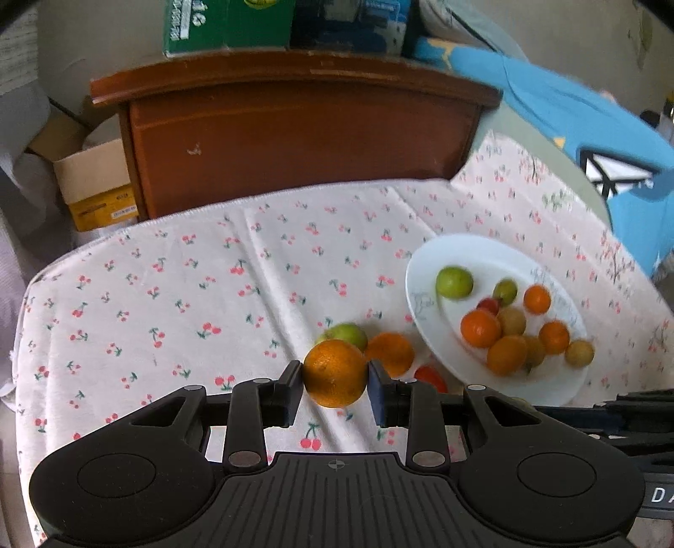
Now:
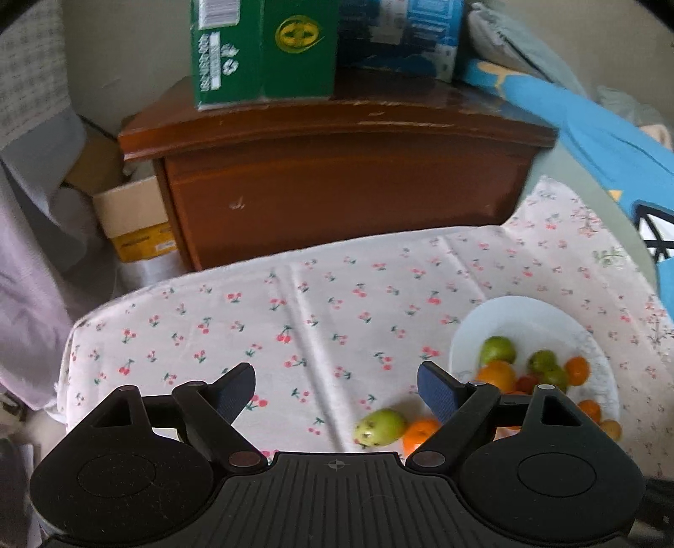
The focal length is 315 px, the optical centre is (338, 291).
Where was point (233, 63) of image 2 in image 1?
[201, 17]
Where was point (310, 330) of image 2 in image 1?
[264, 263]
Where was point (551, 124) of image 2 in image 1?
[495, 86]
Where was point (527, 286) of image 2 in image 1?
[479, 231]
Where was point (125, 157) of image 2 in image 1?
[94, 101]
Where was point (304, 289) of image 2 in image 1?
[257, 228]
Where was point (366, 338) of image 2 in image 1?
[320, 268]
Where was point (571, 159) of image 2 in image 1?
[515, 115]
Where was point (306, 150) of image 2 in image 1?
[262, 97]
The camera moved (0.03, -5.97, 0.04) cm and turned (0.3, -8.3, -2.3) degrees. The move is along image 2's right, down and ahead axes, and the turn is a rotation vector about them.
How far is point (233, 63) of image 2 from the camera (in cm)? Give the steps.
Same point in image 1: (201, 17)
Lens distortion: too large to triangulate
Depth by eye ~ 18.3 cm
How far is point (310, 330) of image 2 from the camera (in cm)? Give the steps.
Same point in image 1: (264, 263)
Lens distortion: small
Without the rotation = (264, 263) rotated by (-0.3, 8.3, 2.3) degrees = (312, 263)
Shift in y = 263 - 330 = -67 px
Pixels from centre = 263 - 291 = -28 px
Depth = (focal length * move down - pixels from centre * move ahead) / shift = (315 * (-5.97) - (-28) * 0.04) / (-67) = (-1880.55 - (-1.12)) / (-67) = -1879.43 / (-67) = 28.1 cm
